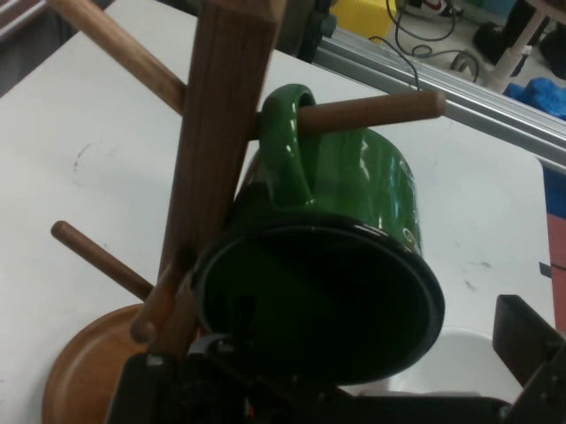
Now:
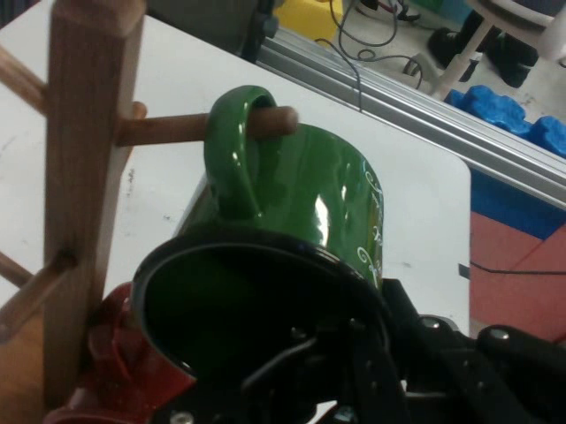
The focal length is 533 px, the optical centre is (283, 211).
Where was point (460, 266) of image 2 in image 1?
[541, 264]
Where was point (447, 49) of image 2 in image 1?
[494, 45]
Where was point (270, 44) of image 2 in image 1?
[325, 45]
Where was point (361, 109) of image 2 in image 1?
hidden
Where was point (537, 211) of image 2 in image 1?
out of view
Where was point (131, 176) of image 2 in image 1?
hidden
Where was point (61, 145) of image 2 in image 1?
[196, 140]
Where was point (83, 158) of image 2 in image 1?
[217, 153]
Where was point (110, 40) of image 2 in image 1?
[262, 25]
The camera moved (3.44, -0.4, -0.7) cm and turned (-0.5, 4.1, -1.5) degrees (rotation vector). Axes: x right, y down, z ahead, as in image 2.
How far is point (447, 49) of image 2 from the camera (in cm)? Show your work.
In image 1: (494, 45)
Lens distortion: small
With the camera's turn undone = (494, 45) rotated by (0.5, -4.1, 1.5) degrees = (456, 49)
Shift in x = 456 − 447 = 9 px, too small to triangulate
Depth by eye ≈ 230.5 cm
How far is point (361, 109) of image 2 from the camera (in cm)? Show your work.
In image 1: hidden, so can't triangulate
Depth by eye ≈ 89.8 cm
